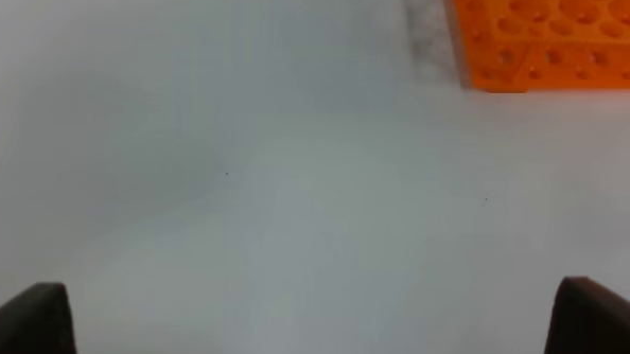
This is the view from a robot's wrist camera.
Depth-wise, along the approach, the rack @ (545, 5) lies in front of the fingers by 348 mm.
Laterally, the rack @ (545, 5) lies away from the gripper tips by 169 mm right.
